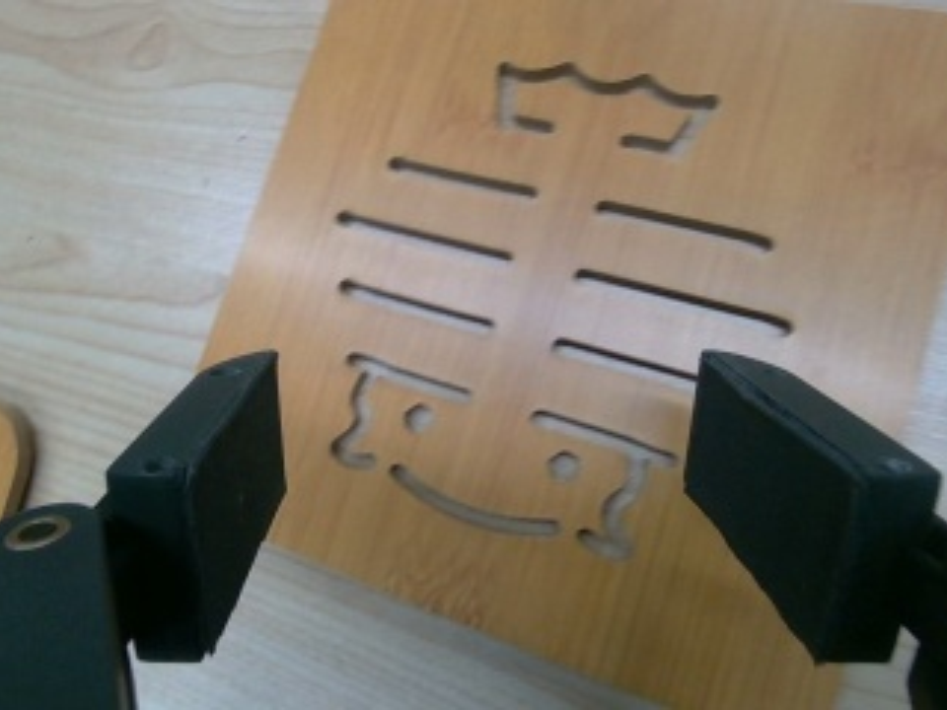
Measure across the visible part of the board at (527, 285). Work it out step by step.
Actual size ≈ 14.2 cm
Edge pixels: (255, 213), (913, 388)
Apparent size = √((913 − 255)² + (388 − 213)²) = 681 px
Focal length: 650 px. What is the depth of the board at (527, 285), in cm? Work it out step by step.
Depth = focal length × actual size ÷ apparent size = 650 × 14.2 ÷ 681 = 13.6 cm
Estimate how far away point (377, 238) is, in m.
0.148
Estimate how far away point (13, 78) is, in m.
0.185
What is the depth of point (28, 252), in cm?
17.3
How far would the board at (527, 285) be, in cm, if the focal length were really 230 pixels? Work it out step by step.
Depth = focal length × actual size ÷ apparent size = 230 × 14.2 ÷ 681 = 4.8 cm
